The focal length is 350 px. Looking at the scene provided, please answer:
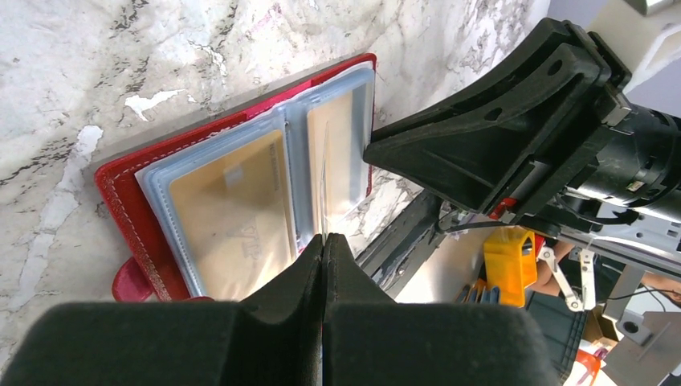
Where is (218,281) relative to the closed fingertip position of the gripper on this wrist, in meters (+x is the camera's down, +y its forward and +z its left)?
(0.020, 0.011, 0.051)

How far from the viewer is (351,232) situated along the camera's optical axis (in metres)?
0.271

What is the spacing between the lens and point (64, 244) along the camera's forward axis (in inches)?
4.49

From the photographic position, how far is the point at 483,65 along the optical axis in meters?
0.383

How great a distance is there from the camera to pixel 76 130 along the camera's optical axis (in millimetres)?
106

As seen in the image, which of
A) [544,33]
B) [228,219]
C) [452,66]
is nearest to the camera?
[228,219]

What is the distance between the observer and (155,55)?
11.6cm

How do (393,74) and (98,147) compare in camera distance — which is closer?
(98,147)

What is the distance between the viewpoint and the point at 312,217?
0.681 feet

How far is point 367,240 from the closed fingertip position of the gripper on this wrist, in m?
0.153

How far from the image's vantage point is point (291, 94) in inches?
6.48

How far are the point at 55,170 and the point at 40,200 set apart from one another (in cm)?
1.0

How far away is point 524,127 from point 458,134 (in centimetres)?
3.4

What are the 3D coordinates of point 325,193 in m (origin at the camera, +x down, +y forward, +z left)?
(-0.002, 0.206, 0.011)

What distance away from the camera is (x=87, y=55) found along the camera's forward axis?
0.102m

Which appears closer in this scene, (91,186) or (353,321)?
(353,321)

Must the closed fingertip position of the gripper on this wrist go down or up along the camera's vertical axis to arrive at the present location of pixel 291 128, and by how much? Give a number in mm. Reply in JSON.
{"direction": "up", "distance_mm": 52}

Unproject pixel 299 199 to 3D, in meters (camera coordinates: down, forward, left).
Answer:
(0.001, 0.193, 0.024)

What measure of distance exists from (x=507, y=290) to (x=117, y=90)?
80.9cm

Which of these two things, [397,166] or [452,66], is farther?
[452,66]

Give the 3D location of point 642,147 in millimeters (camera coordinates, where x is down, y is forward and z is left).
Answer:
(-26, 178, -154)

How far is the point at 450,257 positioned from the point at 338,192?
0.408m

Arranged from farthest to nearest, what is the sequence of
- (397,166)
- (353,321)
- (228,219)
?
1. (397,166)
2. (228,219)
3. (353,321)

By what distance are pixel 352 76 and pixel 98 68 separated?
11.9 cm

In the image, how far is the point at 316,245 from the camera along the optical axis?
125 millimetres

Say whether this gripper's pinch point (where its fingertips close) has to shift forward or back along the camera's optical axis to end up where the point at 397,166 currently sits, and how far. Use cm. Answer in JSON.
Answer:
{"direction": "forward", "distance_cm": 7.2}

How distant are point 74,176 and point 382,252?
26.4cm
